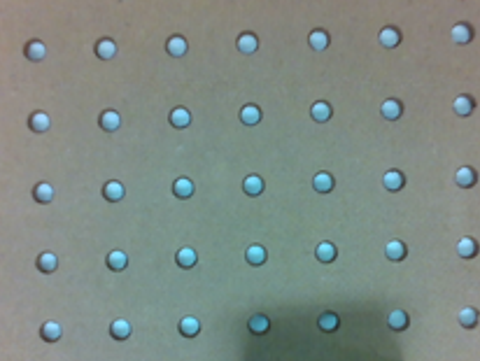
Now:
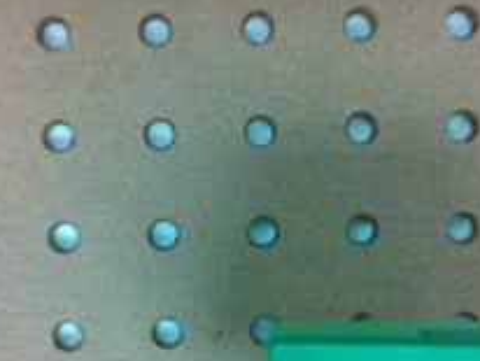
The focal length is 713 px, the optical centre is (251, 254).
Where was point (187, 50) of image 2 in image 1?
[204, 200]
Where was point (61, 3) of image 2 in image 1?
[117, 170]
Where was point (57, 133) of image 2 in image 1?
[114, 258]
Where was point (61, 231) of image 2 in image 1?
[118, 325]
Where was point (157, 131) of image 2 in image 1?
[184, 255]
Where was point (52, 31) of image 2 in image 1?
[111, 188]
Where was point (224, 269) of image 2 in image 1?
[232, 350]
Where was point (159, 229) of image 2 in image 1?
[186, 323]
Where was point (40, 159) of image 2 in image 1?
[103, 276]
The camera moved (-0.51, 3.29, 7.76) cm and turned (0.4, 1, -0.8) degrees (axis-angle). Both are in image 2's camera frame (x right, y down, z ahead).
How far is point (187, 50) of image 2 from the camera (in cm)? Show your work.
In image 1: (204, 200)
Lens distortion: small
Without the rotation = (204, 200) rotated by (-0.4, -1, 0.8) degrees = (192, 204)
Parallax in y = 204 - 50 = 154 px
Pixels from centre = 204 - 254 = -50 px
Depth = (focal length * move down - pixels from centre * move ahead) / parallax = (713 * 3.29 - (-50) * 7.76) / 154 = (2345.77 - (-388)) / 154 = 2733.77 / 154 = 17.8 cm
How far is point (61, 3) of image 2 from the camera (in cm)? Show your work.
In image 1: (117, 170)
Lens distortion: small
Without the rotation = (117, 170) rotated by (-0.4, -1, 0.8) degrees = (105, 173)
Parallax in y = 173 - 3 = 170 px
Pixels from centre = 173 - 254 = -81 px
Depth = (focal length * move down - pixels from centre * move ahead) / parallax = (713 * 3.29 - (-81) * 7.76) / 170 = (2345.77 - (-628.56)) / 170 = 2974.33 / 170 = 17.5 cm
